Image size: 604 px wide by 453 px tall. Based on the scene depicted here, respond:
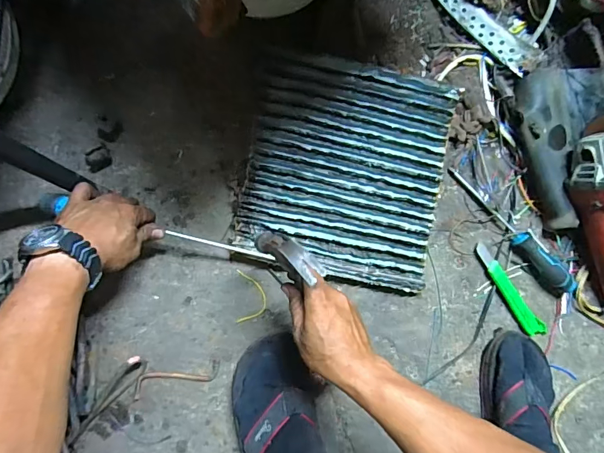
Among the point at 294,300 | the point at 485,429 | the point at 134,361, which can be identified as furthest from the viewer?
the point at 134,361

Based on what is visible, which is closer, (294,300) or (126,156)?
(294,300)

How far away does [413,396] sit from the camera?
1.250 ft

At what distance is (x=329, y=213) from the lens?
1.896 feet

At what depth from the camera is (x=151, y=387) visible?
0.557 metres

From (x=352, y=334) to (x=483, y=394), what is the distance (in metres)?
0.306

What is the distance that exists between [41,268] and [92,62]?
13.36 inches

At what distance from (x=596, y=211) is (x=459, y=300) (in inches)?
9.05

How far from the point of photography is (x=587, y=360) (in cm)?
64.5

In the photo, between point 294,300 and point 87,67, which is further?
point 87,67

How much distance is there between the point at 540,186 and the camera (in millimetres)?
626

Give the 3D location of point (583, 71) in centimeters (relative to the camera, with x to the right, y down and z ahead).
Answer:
(42.2, -23.2, 61.2)

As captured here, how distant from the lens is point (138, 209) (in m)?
0.484

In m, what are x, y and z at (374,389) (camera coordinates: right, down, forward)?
(0.070, 0.157, 0.394)

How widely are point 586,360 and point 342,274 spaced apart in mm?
421

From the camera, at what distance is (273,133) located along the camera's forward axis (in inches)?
22.08

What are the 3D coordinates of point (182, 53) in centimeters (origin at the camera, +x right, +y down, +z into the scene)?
(-16.7, -24.1, 56.9)

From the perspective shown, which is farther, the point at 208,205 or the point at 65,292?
the point at 208,205

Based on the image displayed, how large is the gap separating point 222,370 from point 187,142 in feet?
1.065

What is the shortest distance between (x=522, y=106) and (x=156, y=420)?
0.692 m

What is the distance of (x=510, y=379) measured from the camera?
0.572 metres

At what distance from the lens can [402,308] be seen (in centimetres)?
61.0

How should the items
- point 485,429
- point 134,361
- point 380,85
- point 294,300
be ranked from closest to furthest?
point 485,429 → point 294,300 → point 134,361 → point 380,85
